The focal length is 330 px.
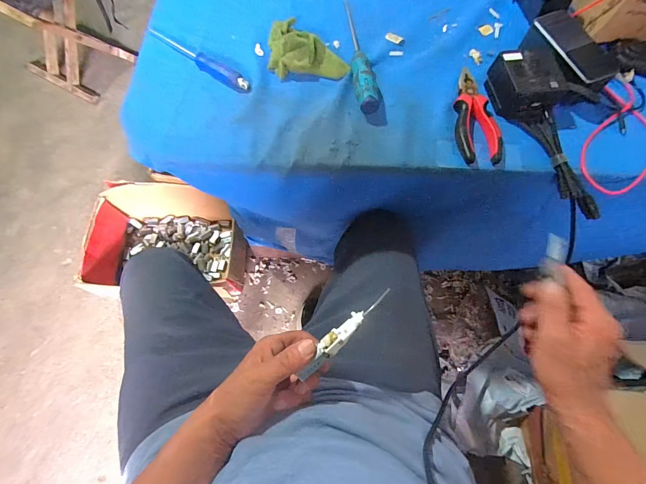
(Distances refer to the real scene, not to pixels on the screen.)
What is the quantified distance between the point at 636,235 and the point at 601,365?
731 millimetres

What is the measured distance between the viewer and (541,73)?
1.401ft

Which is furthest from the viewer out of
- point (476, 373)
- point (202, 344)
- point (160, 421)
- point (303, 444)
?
point (476, 373)

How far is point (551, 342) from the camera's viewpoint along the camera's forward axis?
0.301 metres

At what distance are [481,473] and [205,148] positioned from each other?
100.2cm

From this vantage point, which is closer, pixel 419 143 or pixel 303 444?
pixel 303 444

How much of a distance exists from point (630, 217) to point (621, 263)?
0.119 meters

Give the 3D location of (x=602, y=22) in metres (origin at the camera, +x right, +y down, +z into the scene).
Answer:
(0.422, -0.332, 0.491)

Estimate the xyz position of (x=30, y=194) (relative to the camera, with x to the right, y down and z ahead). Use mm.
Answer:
(-935, -153, 1040)

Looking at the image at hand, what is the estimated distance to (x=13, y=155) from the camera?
1.118 m

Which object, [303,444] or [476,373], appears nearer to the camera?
[303,444]

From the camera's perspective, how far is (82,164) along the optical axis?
1119 millimetres

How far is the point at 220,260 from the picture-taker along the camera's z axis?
1013mm

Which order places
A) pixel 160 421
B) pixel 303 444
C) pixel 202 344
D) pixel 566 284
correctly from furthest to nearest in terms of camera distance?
pixel 202 344
pixel 160 421
pixel 566 284
pixel 303 444

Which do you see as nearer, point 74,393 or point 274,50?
point 274,50

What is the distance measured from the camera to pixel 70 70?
3.994 ft

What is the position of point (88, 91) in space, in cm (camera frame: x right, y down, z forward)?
(-89.5, -57.4, 124.1)

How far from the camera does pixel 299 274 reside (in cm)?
102.5

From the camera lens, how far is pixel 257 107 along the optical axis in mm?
450

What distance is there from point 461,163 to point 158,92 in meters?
0.423

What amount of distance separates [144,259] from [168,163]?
174mm

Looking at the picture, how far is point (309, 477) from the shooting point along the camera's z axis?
0.864 feet

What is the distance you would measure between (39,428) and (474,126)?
119.6 centimetres
